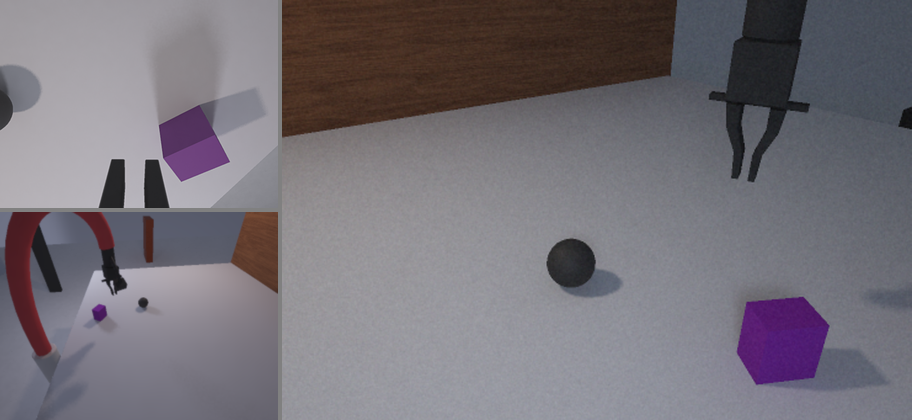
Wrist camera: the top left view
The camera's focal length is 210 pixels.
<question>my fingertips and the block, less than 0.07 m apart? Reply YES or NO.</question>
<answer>NO.</answer>
